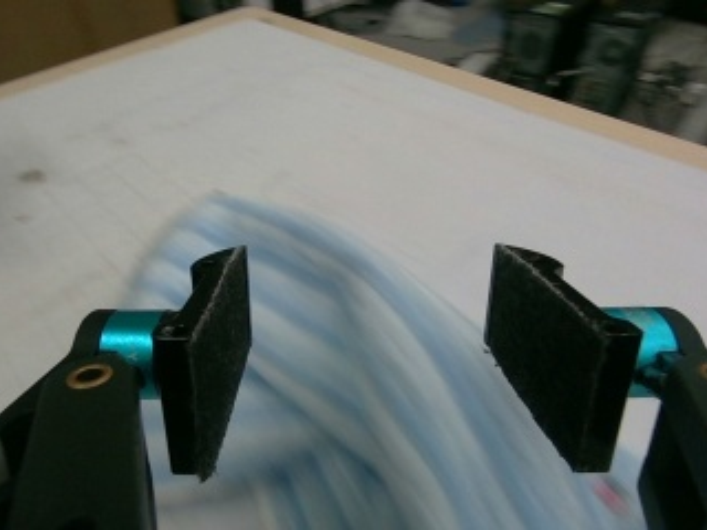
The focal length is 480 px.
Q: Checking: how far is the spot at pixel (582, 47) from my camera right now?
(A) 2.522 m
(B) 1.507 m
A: (B) 1.507 m
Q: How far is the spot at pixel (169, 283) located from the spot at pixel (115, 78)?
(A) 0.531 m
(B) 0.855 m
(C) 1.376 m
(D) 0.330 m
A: (D) 0.330 m
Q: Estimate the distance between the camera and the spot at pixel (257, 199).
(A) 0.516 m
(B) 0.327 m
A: (B) 0.327 m
